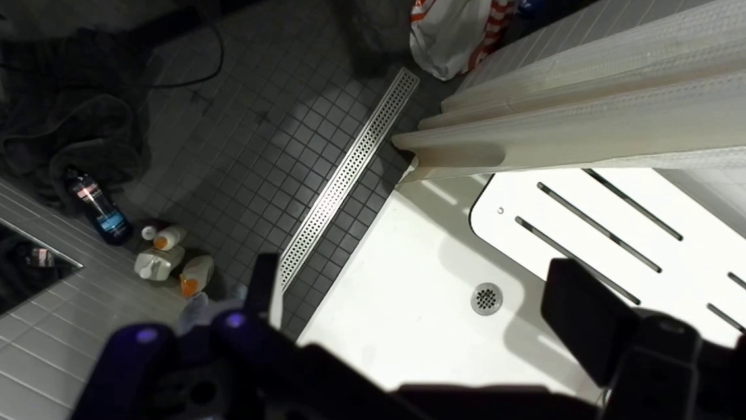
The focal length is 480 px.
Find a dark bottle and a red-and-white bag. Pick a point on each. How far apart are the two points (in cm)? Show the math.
Dark bottle: pixel (101, 208), depth ~ 136.6 cm
Red-and-white bag: pixel (450, 30), depth ~ 141.3 cm
Difference in the image plane ~ 112.7 cm
Depth difference = 141.3 - 136.6 = 4.7 cm
Distance = sqrt(difference in the image plane**2 + depth difference**2) = sqrt(112.7**2 + 4.7**2) = 112.8 cm
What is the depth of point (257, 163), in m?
1.49
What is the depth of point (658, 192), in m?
1.10
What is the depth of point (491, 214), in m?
1.06
